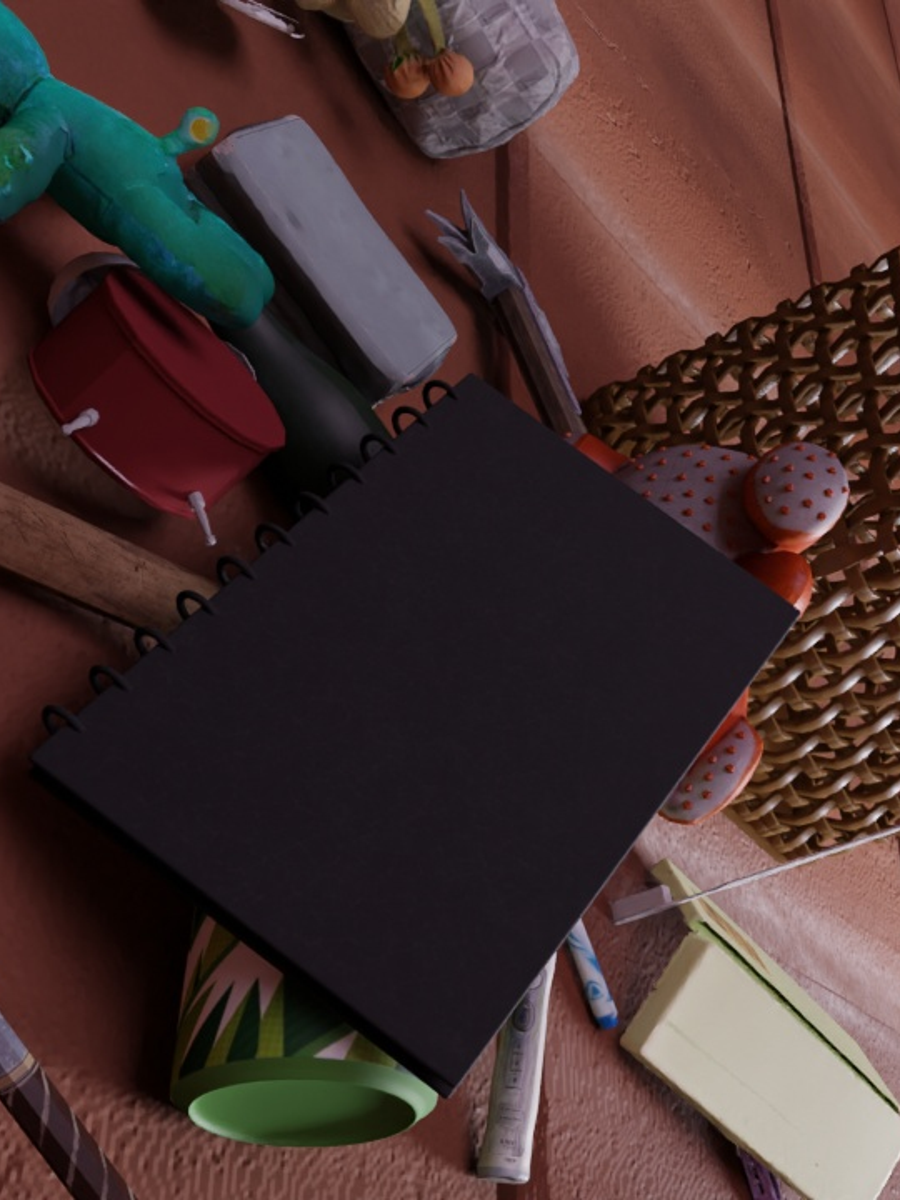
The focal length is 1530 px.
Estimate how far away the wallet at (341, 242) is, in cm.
68.3
